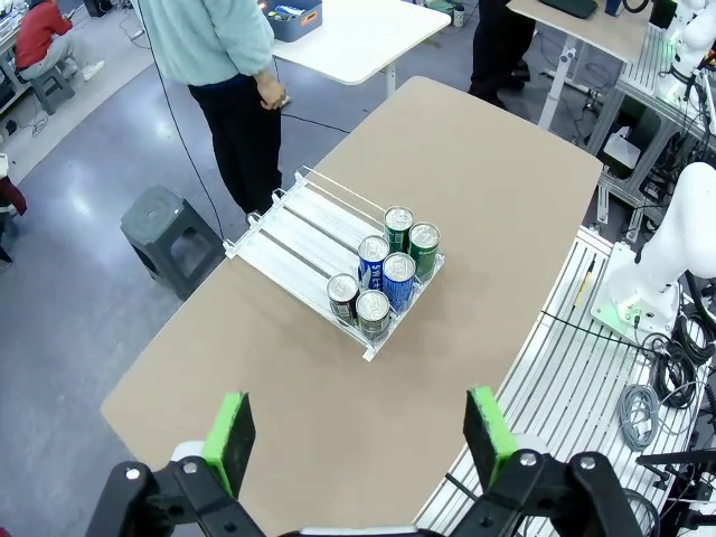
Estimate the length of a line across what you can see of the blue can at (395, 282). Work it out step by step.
Real size ~ 4.8 cm
Edge pixels: (383, 281), (413, 284)
Apparent size = sqrt((413 - 383)**2 + (284 - 281)**2) = 30 px
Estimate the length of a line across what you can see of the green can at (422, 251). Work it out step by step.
Real size ~ 4.5 cm
Edge pixels: (409, 250), (435, 252)
Apparent size = sqrt((435 - 409)**2 + (252 - 250)**2) = 26 px
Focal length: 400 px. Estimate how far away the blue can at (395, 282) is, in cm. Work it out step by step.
Distance = focal length * real size / apparent size = 400 * 4.8 / 30 = 64.0 cm
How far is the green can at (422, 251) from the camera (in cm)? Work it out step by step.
Distance = focal length * real size / apparent size = 400 * 4.5 / 26 = 69.2 cm
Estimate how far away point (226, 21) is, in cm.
84.4
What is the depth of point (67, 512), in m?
1.252
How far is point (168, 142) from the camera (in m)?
2.297
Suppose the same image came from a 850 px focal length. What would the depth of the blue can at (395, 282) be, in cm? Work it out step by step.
Distance = focal length * real size / apparent size = 850 * 4.8 / 30 = 136.0 cm
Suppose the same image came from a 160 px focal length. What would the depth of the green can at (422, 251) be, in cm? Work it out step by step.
Distance = focal length * real size / apparent size = 160 * 4.5 / 26 = 27.7 cm
